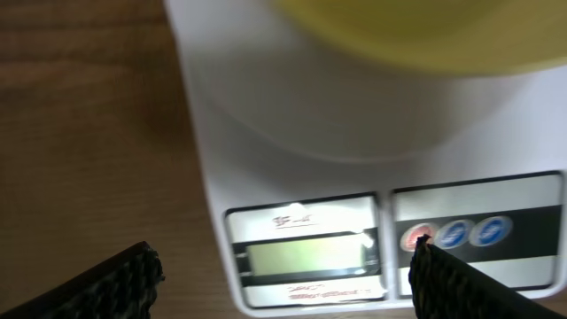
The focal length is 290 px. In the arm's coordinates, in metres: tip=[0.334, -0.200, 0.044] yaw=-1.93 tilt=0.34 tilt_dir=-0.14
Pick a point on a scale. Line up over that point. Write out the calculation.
Scale: at (322, 212)
Spot straight below the gripper: (289, 227)
Offset right in the picture: about 0.014 m
Offset up in the picture: about 0.007 m
Picture right, in the arm's axes = (cos(yaw), sin(yaw)) = (cos(-1.93), sin(-1.93)) = (-0.352, -0.936)
Picture up, in the arm's axes = (-sin(yaw), cos(yaw)) = (0.936, -0.352)
Move = offset right * picture right + offset up * picture up = 0.014 * (-0.352, -0.936) + 0.007 * (0.936, -0.352) = (0.002, -0.016) m
Target = tip + move = (0.334, -0.200) + (0.002, -0.016) = (0.336, -0.216) m
Distance to move = sqrt(0.002^2 + (-0.016)^2) = 0.016 m
Lined up before moving (within 0.02 m)? 0.016 < 0.02, so yes
